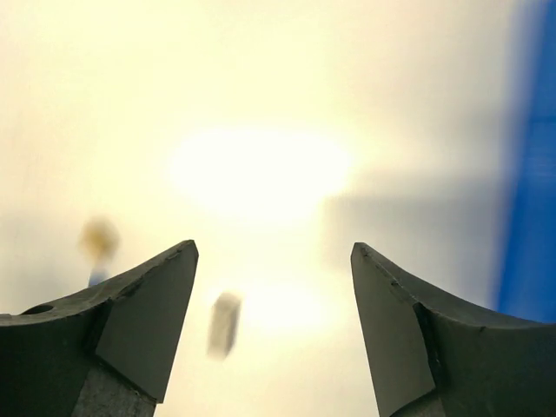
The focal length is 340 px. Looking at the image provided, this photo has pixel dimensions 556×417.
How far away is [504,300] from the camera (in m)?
0.26

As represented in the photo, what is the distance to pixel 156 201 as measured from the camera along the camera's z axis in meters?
0.34

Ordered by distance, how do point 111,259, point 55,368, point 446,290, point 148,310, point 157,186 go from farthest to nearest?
point 111,259, point 157,186, point 446,290, point 148,310, point 55,368

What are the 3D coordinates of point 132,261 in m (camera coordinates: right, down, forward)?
(-0.162, 0.059, 0.358)

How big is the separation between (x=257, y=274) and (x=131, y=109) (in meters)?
0.20

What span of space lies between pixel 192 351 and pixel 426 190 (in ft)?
0.91

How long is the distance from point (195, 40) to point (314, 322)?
0.910 feet

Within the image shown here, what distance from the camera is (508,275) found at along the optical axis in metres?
0.26

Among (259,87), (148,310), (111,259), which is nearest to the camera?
(148,310)

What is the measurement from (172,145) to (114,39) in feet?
0.40

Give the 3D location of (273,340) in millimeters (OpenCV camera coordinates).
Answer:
(-12, 128, 323)

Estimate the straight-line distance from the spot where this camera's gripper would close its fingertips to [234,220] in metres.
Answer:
0.17

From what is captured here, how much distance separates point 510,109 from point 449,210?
84 mm

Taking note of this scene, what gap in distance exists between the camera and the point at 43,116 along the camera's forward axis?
14.49 inches

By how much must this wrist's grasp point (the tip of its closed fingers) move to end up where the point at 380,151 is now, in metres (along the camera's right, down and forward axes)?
(0.081, -0.063, 0.124)

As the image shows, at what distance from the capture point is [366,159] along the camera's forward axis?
277 mm

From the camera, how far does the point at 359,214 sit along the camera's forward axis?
28.4 centimetres

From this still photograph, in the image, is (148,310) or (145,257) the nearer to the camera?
(148,310)

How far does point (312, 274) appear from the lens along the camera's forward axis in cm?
30.3

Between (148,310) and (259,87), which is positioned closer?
(148,310)

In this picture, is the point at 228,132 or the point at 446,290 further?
the point at 228,132

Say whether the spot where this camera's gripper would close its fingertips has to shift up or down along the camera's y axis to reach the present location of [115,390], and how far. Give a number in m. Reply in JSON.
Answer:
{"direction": "down", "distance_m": 0.026}

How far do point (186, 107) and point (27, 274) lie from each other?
0.29 metres

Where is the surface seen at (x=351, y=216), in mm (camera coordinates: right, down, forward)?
(55, 9, 286)

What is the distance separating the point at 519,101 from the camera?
0.792ft

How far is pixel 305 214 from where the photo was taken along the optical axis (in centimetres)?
29.8

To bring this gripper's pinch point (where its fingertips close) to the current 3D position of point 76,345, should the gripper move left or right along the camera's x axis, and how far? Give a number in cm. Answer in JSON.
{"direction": "left", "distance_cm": 3.5}
